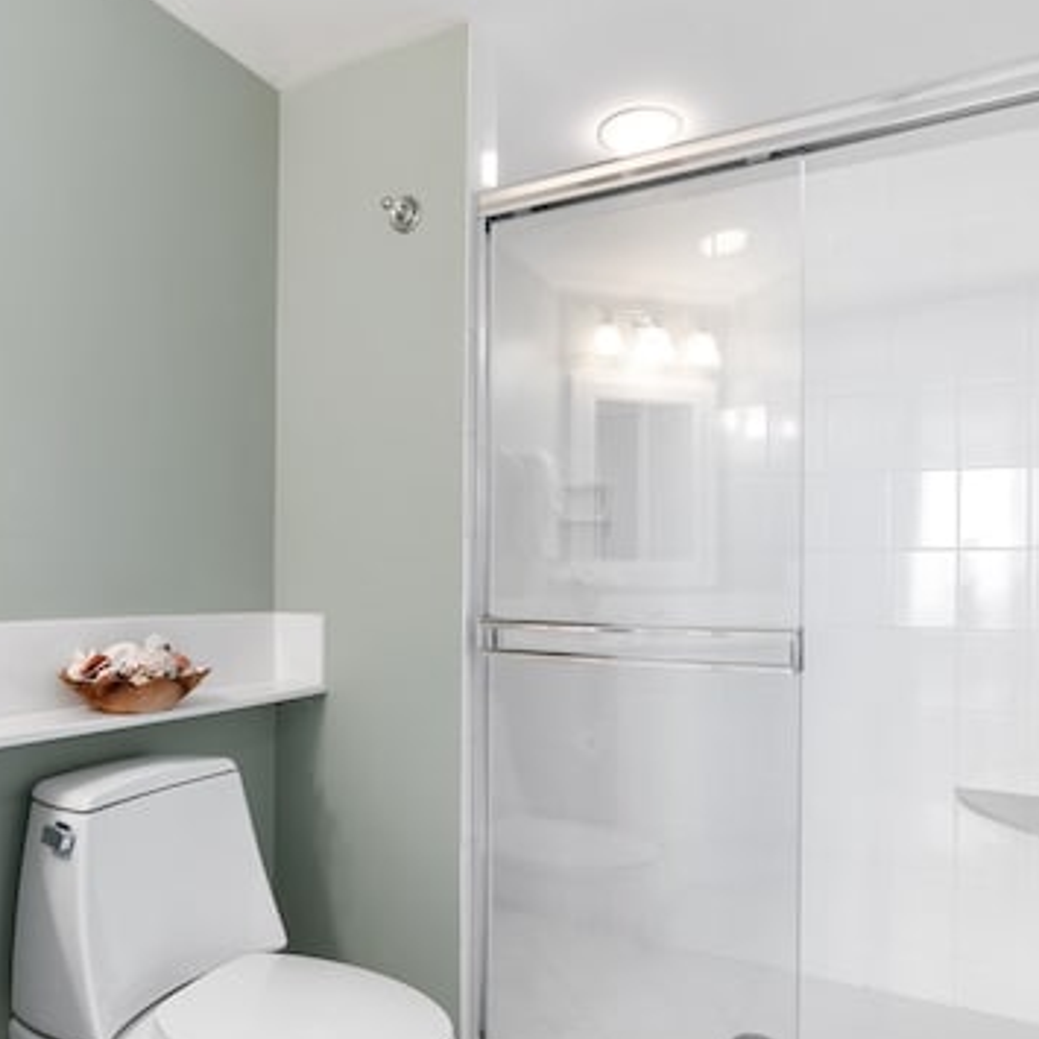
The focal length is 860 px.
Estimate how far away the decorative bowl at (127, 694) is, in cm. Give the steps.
Endpoints: (62, 680), (209, 673)
Physical size ≈ 25.8 cm
Apparent size = √((209 - 62)² + (680 - 673)²) = 147 px
Depth = focal length × physical size / apparent size = 860 × 25.8 / 147 = 150.9 cm
